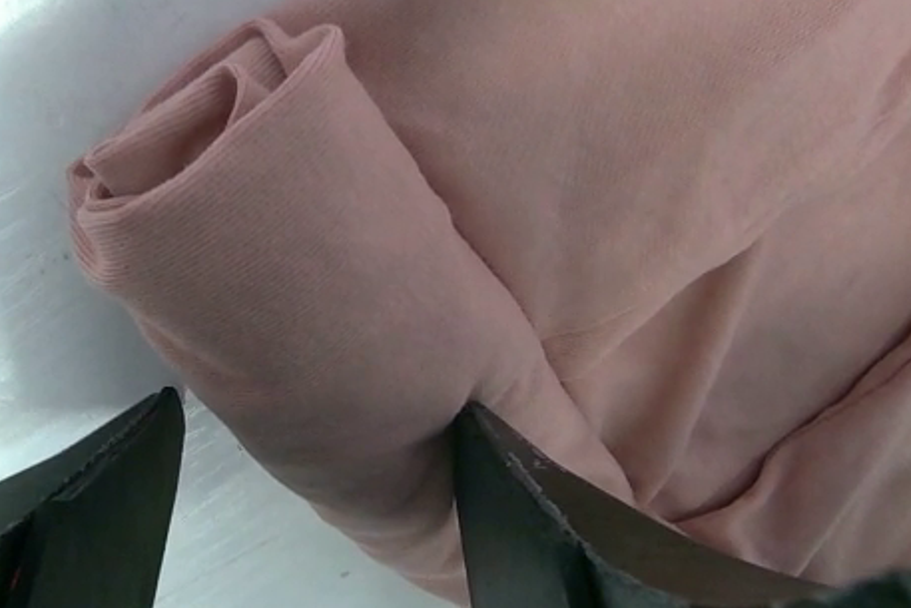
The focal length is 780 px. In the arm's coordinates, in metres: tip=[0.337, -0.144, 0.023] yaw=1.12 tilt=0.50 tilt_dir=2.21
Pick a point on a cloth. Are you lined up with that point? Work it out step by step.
Cloth: pixel (608, 156)
Going straight down, the gripper lands at: (314, 414)
Offset right in the picture ≈ 0.058 m
Offset up in the picture ≈ 0.046 m
Picture right, in the arm's axes = (cos(yaw), sin(yaw)) = (cos(1.12), sin(1.12)) = (0.436, 0.900)
Picture up, in the arm's axes = (-sin(yaw), cos(yaw)) = (-0.900, 0.436)
Move = offset right × picture right + offset up × picture up = 0.058 × (0.436, 0.900) + 0.046 × (-0.900, 0.436) = (-0.016, 0.072) m
Goal = tip + move = (0.337, -0.144) + (-0.016, 0.072) = (0.321, -0.072) m
Length of the move = √((-0.016)² + 0.072²) = 0.074 m
Lined up (within 0.02 m)? 0.074 ≥ 0.02, so no
